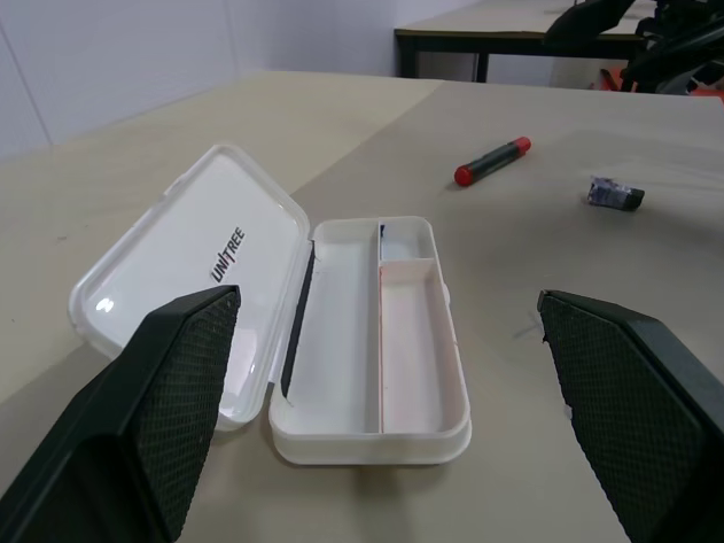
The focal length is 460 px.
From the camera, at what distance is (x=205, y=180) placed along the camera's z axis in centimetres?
23.0

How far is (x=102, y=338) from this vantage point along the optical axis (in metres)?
0.151

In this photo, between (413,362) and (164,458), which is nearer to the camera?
(164,458)

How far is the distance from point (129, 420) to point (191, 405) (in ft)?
0.055

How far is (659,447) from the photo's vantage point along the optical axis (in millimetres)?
64

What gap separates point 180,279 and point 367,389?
98 millimetres

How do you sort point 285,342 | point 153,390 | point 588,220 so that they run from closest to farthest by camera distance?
point 153,390 → point 285,342 → point 588,220

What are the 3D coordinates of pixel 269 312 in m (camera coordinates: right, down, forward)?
(-0.047, 0.021, 0.230)

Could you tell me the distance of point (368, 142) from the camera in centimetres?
55.0

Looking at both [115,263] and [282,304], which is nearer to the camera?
[115,263]

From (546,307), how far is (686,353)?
34 mm

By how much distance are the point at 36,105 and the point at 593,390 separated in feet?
2.350

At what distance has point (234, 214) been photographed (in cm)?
24.0

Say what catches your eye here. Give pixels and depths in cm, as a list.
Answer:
- red marker (491, 160): 43.2 cm

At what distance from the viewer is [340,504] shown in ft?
0.578

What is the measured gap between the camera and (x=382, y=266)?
0.276 meters

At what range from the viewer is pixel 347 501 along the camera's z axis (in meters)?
0.177

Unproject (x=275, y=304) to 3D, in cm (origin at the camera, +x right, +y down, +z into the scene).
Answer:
(-4.6, 1.8, 23.9)
